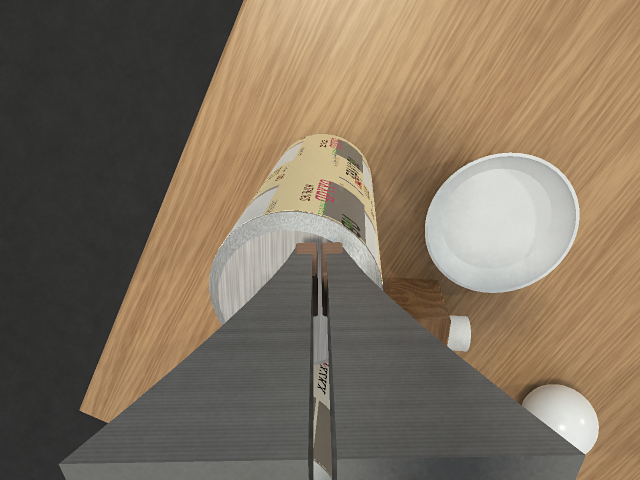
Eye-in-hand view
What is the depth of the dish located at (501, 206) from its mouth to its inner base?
1 cm
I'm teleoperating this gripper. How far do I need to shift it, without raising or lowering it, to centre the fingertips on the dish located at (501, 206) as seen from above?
9 cm
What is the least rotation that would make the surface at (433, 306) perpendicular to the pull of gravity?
90°
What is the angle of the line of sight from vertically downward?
23°
